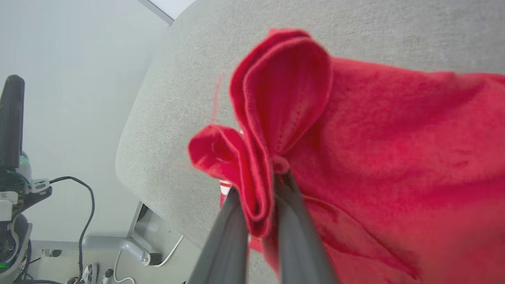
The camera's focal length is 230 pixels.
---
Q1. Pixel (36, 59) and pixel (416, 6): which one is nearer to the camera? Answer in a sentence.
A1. Comparing pixel (36, 59) and pixel (416, 6), the smaller distance from the camera belongs to pixel (416, 6).

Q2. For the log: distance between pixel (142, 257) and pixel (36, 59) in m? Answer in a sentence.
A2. The direct distance between pixel (142, 257) and pixel (36, 59) works out to 0.972 m.

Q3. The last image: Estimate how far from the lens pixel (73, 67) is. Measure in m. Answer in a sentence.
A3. The estimated depth of pixel (73, 67) from the camera is 0.852 m.

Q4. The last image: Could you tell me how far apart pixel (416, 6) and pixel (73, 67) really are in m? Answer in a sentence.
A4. The distance of pixel (416, 6) from pixel (73, 67) is about 1.069 m.

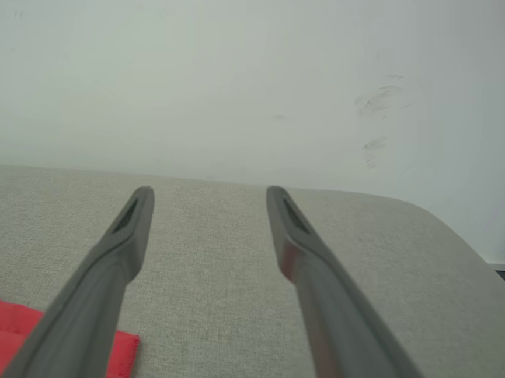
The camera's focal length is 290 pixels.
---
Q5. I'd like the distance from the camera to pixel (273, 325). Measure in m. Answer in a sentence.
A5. Pixel (273, 325) has a depth from the camera of 0.245 m.

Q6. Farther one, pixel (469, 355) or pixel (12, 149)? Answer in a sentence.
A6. Of pixel (469, 355) and pixel (12, 149), the more distant from the viewpoint is pixel (12, 149).

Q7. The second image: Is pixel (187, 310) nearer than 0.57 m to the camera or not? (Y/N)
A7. Y

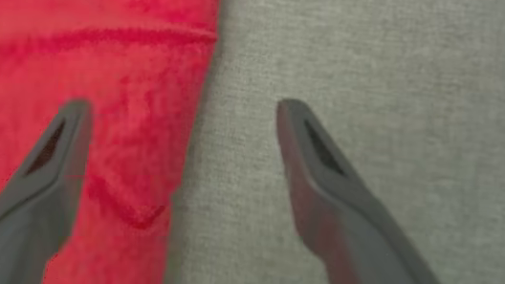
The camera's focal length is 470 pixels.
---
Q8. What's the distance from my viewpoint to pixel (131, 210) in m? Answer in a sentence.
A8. Pixel (131, 210) appears at a camera distance of 0.160 m.

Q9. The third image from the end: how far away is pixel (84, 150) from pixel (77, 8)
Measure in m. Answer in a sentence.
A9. Between pixel (77, 8) and pixel (84, 150), the distance is 0.528 m.

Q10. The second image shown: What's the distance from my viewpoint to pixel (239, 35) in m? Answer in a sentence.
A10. Relative to the camera, pixel (239, 35) sits at a depth of 0.533 m.

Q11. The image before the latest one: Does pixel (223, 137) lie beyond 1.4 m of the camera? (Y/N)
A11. N

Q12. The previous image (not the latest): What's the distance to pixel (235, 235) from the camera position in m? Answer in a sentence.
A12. The estimated depth of pixel (235, 235) from the camera is 0.344 m.

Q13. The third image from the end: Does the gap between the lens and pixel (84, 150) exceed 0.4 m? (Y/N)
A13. Y

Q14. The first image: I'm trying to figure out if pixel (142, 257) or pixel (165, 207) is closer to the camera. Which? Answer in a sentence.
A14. In the comparison between pixel (142, 257) and pixel (165, 207), the closer to the camera is pixel (165, 207).

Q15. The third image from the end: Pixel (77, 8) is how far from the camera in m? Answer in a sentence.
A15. In camera coordinates, pixel (77, 8) has a depth of 0.828 m.

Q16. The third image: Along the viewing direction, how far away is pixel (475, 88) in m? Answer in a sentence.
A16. The depth at pixel (475, 88) is 0.169 m.

